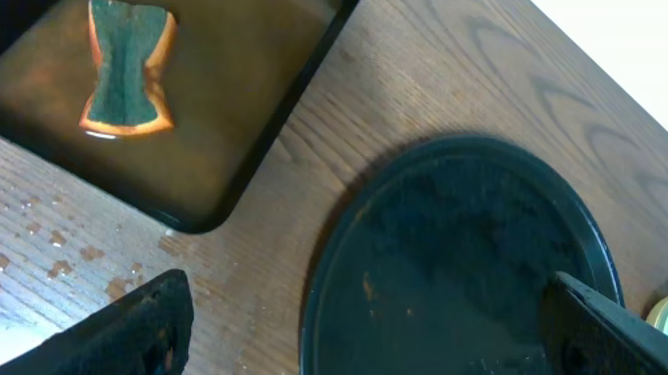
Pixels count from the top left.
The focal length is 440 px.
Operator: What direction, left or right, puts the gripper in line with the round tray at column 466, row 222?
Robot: Right.
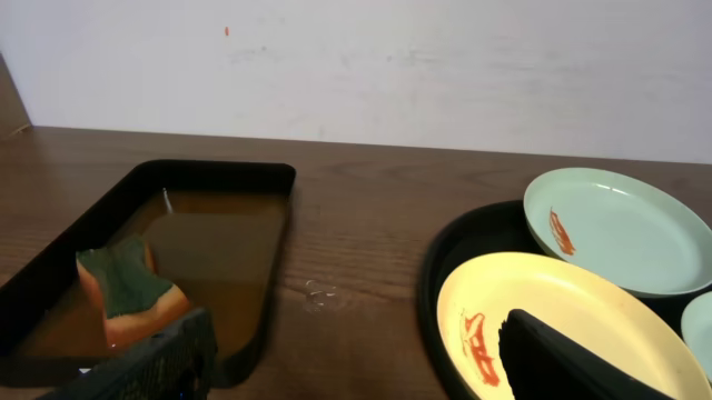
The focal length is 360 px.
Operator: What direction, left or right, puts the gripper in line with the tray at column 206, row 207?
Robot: Left.
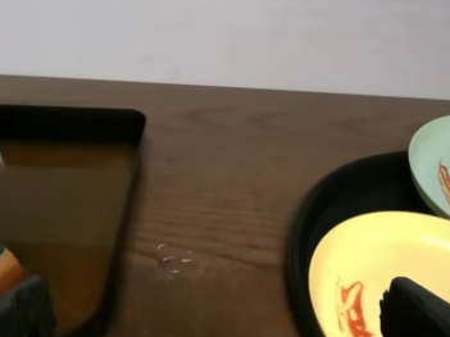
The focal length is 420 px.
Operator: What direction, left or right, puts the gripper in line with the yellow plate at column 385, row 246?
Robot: Right.
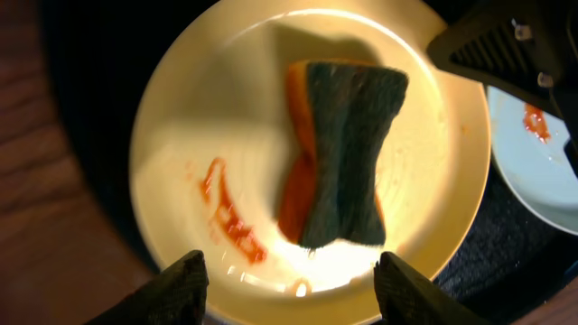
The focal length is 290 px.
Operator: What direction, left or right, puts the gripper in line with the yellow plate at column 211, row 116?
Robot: Left.
